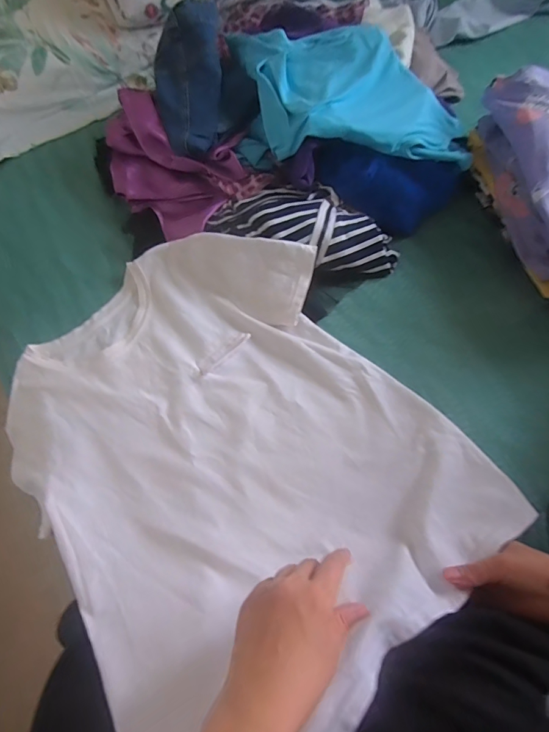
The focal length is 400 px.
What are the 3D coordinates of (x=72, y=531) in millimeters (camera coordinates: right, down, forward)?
(-240, 197, 469)

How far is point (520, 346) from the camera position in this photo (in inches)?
20.35

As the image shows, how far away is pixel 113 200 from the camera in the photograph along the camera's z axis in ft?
2.216

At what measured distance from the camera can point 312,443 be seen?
1.593ft

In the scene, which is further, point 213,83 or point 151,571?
point 213,83

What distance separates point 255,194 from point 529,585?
563 mm

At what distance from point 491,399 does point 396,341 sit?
137 mm

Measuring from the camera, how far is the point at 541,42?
0.777 m

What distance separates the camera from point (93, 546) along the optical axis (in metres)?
0.466

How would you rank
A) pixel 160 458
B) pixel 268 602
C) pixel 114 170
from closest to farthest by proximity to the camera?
pixel 268 602
pixel 160 458
pixel 114 170

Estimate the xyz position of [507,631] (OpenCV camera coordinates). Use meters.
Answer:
(0.196, 0.223, 0.331)

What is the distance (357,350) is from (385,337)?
0.044 metres

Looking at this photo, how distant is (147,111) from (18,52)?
35.4cm

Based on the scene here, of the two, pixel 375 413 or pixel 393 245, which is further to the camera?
pixel 393 245

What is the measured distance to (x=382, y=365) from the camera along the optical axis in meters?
0.526

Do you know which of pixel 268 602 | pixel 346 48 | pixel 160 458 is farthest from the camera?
pixel 346 48

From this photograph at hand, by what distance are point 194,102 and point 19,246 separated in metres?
0.380

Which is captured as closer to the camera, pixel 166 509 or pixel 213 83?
pixel 166 509

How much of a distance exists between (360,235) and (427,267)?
11.5 centimetres

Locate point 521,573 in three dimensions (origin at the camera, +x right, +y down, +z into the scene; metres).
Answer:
(0.227, 0.191, 0.363)

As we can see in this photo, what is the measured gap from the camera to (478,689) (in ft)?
0.955

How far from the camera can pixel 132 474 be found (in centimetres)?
49.5

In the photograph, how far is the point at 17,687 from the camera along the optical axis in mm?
912
